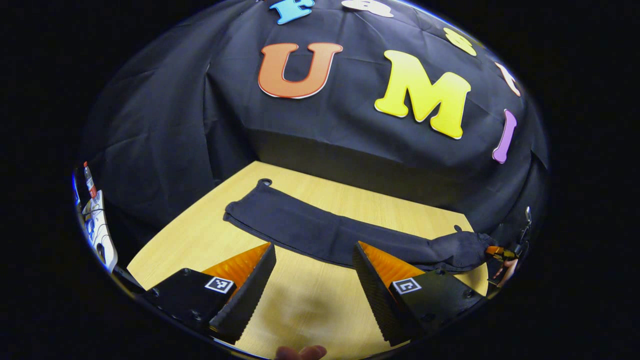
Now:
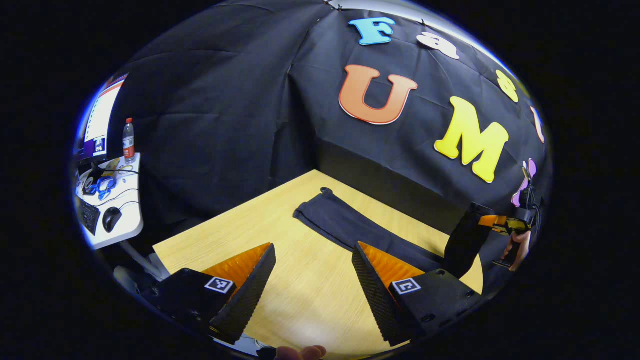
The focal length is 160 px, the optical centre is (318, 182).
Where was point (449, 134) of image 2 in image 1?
[390, 90]
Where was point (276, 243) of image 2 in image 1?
[207, 251]
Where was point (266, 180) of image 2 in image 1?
[213, 183]
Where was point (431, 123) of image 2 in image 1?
[365, 83]
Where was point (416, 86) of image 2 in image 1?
[340, 48]
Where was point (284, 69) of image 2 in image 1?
[202, 70]
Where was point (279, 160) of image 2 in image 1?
[220, 159]
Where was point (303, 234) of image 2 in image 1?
[233, 238]
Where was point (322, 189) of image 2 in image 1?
[259, 181]
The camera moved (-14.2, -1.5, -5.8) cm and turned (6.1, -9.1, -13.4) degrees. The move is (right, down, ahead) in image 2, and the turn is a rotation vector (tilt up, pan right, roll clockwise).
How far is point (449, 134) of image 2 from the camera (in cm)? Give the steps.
In image 1: (390, 90)
Lens distortion: too large to triangulate
Depth by eye ~ 44.3 cm
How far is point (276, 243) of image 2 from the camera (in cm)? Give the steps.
In image 1: (207, 251)
Lens distortion: too large to triangulate
Depth by eye ~ 33.9 cm
